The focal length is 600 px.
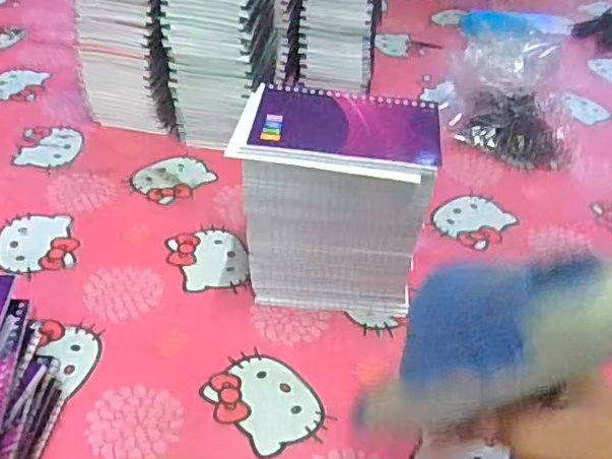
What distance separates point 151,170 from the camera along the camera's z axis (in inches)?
25.79

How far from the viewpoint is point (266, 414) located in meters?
0.444

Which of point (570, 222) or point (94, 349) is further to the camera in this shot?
point (570, 222)

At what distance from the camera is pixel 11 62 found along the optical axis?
822mm

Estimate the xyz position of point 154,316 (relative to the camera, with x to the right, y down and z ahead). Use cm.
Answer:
(-12.8, 7.4, 51.0)

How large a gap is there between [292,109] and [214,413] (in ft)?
0.756

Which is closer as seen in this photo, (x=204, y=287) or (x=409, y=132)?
(x=409, y=132)

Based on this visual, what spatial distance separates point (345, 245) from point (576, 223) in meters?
0.310

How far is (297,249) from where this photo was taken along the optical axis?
1.537ft

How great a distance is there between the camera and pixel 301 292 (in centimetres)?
50.4

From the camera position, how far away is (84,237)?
57.4cm

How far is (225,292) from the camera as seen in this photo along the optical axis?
531 mm

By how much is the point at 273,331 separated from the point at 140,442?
13.6 centimetres

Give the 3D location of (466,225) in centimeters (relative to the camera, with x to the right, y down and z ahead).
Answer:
(16.4, -0.4, 61.9)

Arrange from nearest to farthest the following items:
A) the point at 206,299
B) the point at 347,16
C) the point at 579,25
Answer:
1. the point at 206,299
2. the point at 347,16
3. the point at 579,25

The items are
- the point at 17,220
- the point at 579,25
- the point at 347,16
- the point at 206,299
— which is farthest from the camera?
the point at 579,25

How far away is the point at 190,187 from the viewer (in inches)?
25.13

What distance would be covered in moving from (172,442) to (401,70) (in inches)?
25.06

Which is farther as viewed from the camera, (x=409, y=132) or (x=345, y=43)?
(x=345, y=43)

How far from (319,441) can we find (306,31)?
52.3 cm

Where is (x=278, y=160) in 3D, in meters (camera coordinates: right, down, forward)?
(-0.019, -0.047, 0.410)

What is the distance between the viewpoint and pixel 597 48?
3.115ft

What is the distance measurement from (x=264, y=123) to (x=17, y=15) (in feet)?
2.337
